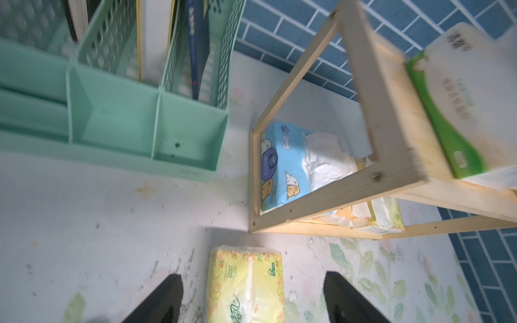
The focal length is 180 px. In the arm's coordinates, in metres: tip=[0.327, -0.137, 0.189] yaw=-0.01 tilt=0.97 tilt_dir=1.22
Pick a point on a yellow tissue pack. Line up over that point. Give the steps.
Yellow tissue pack: pixel (245, 279)
Spot straight below the gripper: (194, 266)
Error right in the picture ≈ 0.054 m
Error up in the picture ≈ -0.013 m
Picture right, in the arm's axes = (cos(yaw), sin(yaw)) = (cos(-0.01), sin(-0.01)) = (1.000, -0.010)
Picture up, in the arm's axes = (-sin(yaw), cos(yaw)) = (0.010, 1.000)
Move = error right · picture right + error up · picture up = 0.054 · (1.000, -0.010) + (-0.013) · (0.010, 1.000) = (0.054, -0.014) m
Target = tip + move = (0.327, -0.137) + (0.054, -0.014) = (0.381, -0.151) m
Distance to move = √(0.054² + (-0.014)²) = 0.056 m
Lined up to begin with (within 0.02 m)? 0.056 ≥ 0.02, so no
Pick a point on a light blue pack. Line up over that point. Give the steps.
Light blue pack: pixel (284, 182)
Spot straight below the gripper: (194, 266)
Error right in the picture ≈ 0.097 m
Error up in the picture ≈ 0.100 m
Picture right, in the arm's axes = (cos(yaw), sin(yaw)) = (cos(-0.01), sin(-0.01)) = (1.000, -0.010)
Picture up, in the arm's axes = (-sin(yaw), cos(yaw)) = (0.010, 1.000)
Move = error right · picture right + error up · picture up = 0.097 · (1.000, -0.010) + 0.100 · (0.010, 1.000) = (0.098, 0.099) m
Target = tip + move = (0.327, -0.137) + (0.098, 0.099) = (0.425, -0.038) m
Distance to move = √(0.098² + 0.099²) = 0.139 m
Lined up to begin with (within 0.02 m)? 0.139 ≥ 0.02, so no
